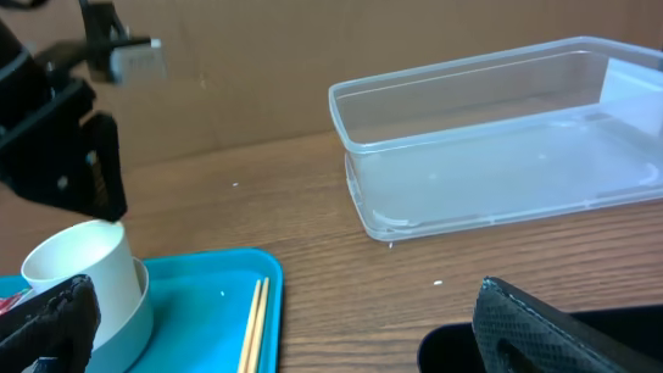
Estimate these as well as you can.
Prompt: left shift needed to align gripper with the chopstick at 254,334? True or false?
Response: true

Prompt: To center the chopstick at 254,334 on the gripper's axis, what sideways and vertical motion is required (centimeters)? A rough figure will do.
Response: left by 2 / down by 18

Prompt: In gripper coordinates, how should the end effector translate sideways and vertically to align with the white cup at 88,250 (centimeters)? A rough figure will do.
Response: left by 16 / down by 13

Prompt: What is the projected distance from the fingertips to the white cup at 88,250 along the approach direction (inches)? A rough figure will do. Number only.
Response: 7

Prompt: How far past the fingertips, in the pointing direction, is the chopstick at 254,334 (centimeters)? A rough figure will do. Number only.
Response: 14

